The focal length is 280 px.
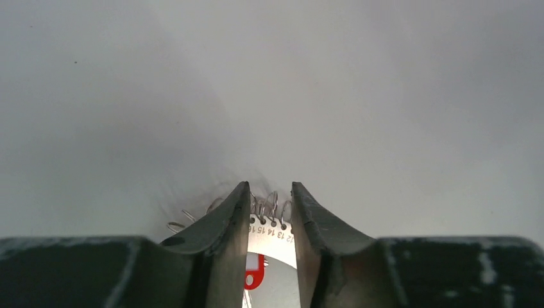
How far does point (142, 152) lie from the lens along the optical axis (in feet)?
0.62

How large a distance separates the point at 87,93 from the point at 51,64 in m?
0.03

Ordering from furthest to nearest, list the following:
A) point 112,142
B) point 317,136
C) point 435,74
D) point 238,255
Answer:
point 435,74
point 317,136
point 112,142
point 238,255

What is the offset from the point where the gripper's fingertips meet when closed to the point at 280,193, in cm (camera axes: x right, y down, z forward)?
(0.7, 1.1, 6.4)

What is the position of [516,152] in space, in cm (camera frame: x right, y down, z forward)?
(27.2, -0.4, 30.7)

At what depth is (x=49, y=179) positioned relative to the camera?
0.557 ft

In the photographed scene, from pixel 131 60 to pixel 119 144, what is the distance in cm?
6.3

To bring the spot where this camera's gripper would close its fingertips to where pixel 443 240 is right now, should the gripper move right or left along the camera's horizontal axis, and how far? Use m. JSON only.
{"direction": "right", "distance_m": 0.023}

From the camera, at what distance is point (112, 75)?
0.19 meters

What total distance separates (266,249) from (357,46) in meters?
0.21

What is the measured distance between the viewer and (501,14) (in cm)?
35.2

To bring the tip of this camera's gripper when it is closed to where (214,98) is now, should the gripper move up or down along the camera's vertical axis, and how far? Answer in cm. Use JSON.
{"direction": "up", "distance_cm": 6.2}

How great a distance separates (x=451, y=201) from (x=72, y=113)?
0.32 metres

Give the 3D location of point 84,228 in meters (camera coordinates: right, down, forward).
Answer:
(-0.118, 0.045, 0.170)

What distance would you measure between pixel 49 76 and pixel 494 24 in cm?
47.0

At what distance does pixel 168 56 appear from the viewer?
0.21 m

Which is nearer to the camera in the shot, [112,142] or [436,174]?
[112,142]

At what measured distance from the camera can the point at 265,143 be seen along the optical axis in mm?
218

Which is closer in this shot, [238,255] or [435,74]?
[238,255]

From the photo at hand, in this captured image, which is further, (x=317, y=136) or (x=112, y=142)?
(x=317, y=136)

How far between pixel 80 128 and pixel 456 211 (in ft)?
1.06

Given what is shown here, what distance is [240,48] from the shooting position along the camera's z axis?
22.9cm

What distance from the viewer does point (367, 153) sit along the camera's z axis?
0.806 feet

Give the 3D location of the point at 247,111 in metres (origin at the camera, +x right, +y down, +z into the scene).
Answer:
(-0.021, -0.035, 0.219)

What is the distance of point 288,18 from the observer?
0.25m

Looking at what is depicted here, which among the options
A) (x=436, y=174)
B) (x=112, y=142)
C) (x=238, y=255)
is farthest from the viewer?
(x=436, y=174)

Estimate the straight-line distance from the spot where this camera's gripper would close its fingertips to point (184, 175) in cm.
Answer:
7.6
